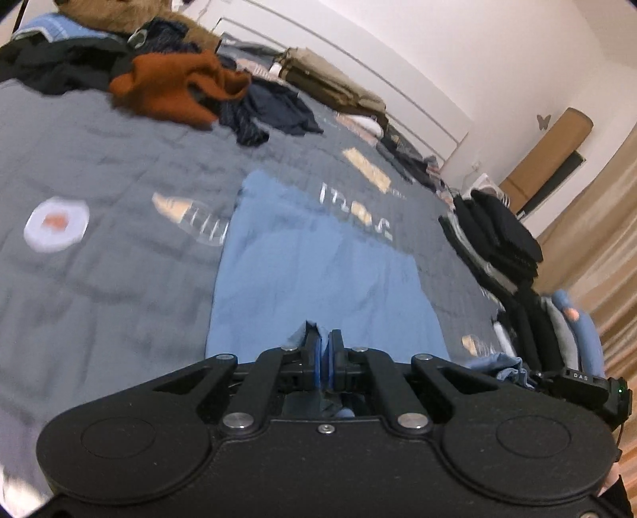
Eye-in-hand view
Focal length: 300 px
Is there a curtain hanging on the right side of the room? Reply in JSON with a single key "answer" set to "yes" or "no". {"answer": "yes"}
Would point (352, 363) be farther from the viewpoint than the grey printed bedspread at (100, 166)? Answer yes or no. no
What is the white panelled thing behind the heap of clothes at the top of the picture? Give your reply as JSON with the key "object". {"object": "headboard"}
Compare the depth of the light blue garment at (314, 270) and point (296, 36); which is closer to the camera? the light blue garment at (314, 270)
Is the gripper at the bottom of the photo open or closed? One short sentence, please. The gripper is closed, with blue fabric pinched between its jaws.
